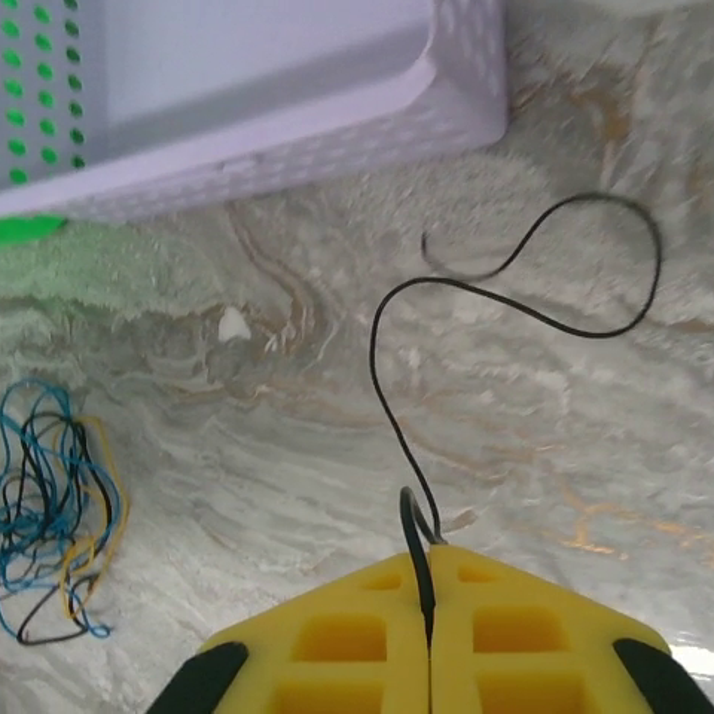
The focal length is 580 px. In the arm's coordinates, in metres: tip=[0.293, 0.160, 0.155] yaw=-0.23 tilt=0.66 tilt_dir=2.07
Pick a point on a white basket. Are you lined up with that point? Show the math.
White basket: at (98, 110)
Where the gripper would land if lowered straight down: (599, 459)
Gap right in the image ≈ -0.262 m
Gap up in the image ≈ 0.185 m
Image right, in the arm's axes = (cos(yaw), sin(yaw)) = (cos(-0.23), sin(-0.23)) = (0.974, -0.228)
Image up, in the arm's axes = (-sin(yaw), cos(yaw)) = (0.228, 0.974)
Move = gap right · image right + gap up · image up = -0.262 · (0.974, -0.228) + 0.185 · (0.228, 0.974) = (-0.213, 0.240) m
New position = tip + move = (0.293, 0.160) + (-0.213, 0.240) = (0.080, 0.400) m
Distance to move = √((-0.213)² + 0.240²) = 0.321 m
Lined up (within 0.02 m)? 0.321 ≥ 0.02, so no
